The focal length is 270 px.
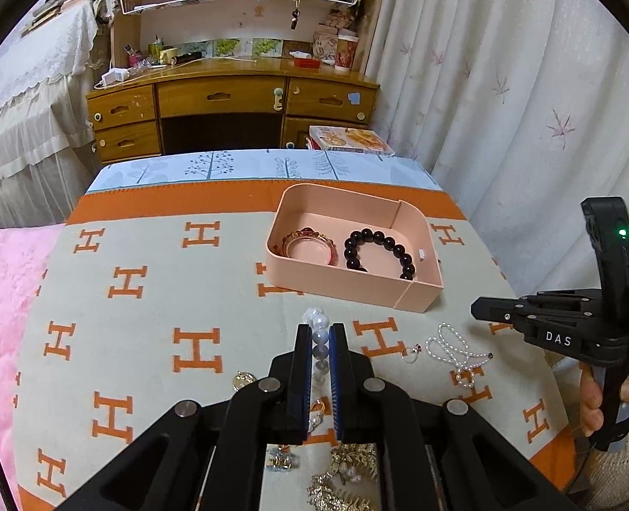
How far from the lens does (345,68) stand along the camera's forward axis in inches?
37.71

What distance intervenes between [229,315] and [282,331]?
5.4 cm

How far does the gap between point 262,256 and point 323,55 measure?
1231 millimetres

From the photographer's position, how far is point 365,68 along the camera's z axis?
98.6 cm

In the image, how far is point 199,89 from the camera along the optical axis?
0.78 meters

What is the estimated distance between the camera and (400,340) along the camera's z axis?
250 mm

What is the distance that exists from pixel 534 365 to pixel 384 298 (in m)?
0.24

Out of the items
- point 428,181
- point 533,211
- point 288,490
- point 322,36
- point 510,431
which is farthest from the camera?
point 322,36

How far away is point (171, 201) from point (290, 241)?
0.622ft

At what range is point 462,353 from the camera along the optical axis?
0.25m

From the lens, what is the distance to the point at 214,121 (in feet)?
3.28

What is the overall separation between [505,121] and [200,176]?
1.980 feet

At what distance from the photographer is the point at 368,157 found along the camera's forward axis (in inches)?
20.10

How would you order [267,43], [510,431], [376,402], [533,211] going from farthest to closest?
[267,43] > [533,211] > [510,431] > [376,402]

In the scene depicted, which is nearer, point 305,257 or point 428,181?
point 305,257

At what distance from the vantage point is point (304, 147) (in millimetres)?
1028

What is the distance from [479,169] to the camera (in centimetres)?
50.8

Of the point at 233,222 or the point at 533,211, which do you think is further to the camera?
the point at 533,211

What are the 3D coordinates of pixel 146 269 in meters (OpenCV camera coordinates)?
(-0.189, 0.014, 0.261)

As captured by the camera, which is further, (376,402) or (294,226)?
(294,226)

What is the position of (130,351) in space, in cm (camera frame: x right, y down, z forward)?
(-17.3, 8.8, 19.7)

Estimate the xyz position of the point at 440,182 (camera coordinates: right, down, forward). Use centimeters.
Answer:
(32.3, -19.0, 62.4)

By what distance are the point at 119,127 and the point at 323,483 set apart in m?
1.23
